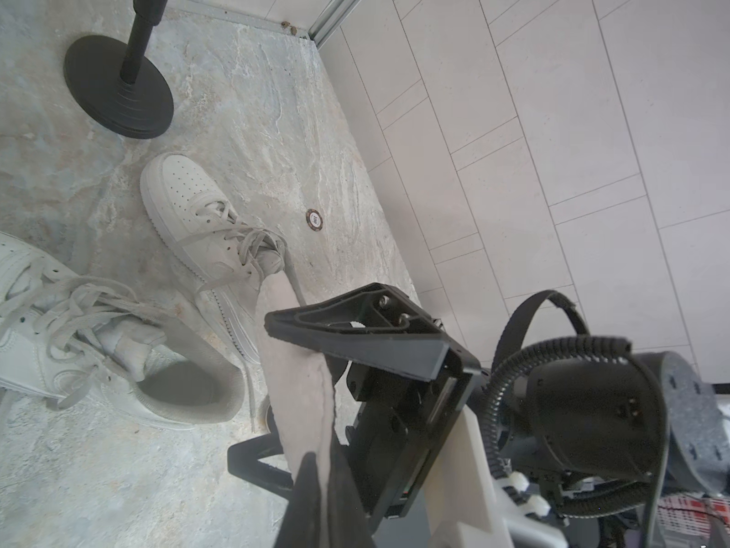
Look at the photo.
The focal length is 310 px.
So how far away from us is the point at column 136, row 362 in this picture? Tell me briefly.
I'd say 207 mm.

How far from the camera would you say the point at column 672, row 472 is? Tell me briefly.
The camera is 154 mm from the point at column 672, row 472.

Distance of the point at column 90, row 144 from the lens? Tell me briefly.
Close to 304 mm.

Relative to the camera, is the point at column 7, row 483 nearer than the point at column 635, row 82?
yes

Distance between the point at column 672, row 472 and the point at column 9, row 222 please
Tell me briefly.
Straight line: 485 mm.

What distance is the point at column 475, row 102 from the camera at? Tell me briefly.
Maybe 668 mm.

